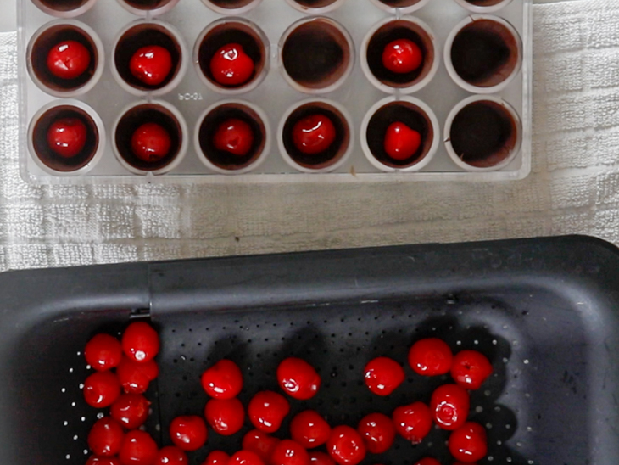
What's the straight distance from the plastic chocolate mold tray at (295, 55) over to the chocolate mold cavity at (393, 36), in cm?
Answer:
5.2cm.
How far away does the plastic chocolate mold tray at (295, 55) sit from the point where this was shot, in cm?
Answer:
59.8cm.
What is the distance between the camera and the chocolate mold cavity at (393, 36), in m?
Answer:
0.589m.
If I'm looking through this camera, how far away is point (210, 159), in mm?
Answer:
592mm.
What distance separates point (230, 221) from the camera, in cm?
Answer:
62.1cm.
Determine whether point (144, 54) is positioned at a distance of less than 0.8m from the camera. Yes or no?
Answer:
Yes.
